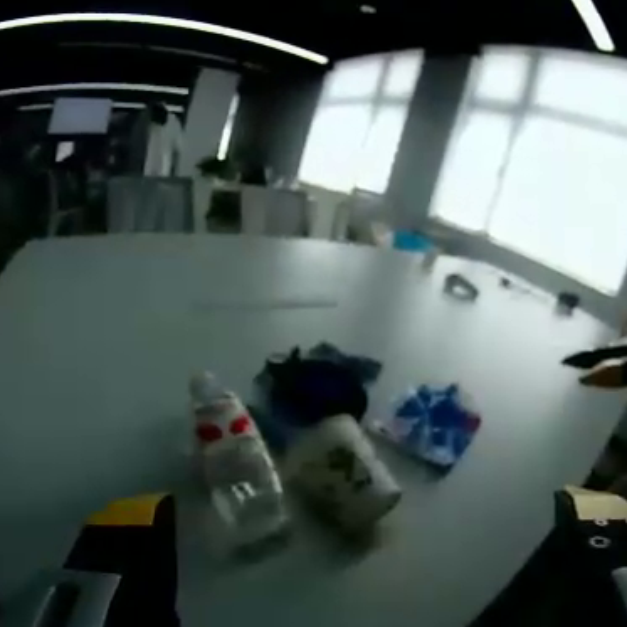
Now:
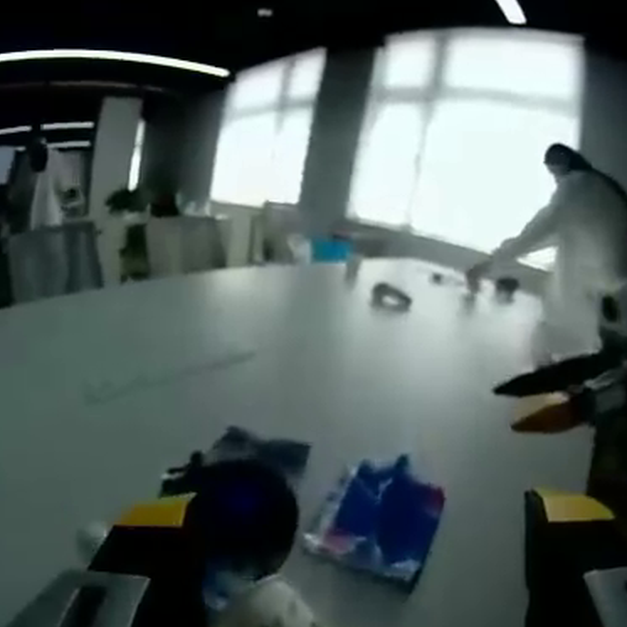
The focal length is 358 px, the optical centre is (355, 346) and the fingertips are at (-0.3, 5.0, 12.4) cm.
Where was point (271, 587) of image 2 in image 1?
[348, 422]
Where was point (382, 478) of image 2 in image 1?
[436, 394]
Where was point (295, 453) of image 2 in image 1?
[369, 368]
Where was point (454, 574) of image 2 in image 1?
[480, 473]
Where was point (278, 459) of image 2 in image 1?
[356, 368]
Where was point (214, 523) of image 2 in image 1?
[302, 396]
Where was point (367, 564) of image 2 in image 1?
[415, 448]
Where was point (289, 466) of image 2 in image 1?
[364, 376]
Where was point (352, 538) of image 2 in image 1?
[406, 427]
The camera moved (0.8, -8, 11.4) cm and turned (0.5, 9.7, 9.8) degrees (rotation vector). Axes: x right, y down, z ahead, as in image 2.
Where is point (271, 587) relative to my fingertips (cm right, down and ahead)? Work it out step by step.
Match in image 1: (348, 422)
Lens distortion: too large to triangulate
Estimated depth ≈ 18.3 cm
Right of the camera ≈ -5.3 cm
Down from the camera ≈ 15.1 cm
Offset = (right, down, depth) - fingertips = (-5.3, 15.1, 18.3) - (-0.3, 5.0, 12.4) = (-5.0, 10.1, 5.9) cm
Is that point where the fingertips would close? no
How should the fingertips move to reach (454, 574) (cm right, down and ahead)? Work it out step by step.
Match in image 1: (480, 473)
Lens distortion: too large to triangulate
Estimated depth ≈ 26.8 cm
Right of the camera ≈ 9.0 cm
Down from the camera ≈ 20.7 cm
Offset = (right, down, depth) - fingertips = (9.0, 20.7, 26.8) - (-0.3, 5.0, 12.4) = (9.3, 15.7, 14.4) cm
Is that point where the fingertips would close? no
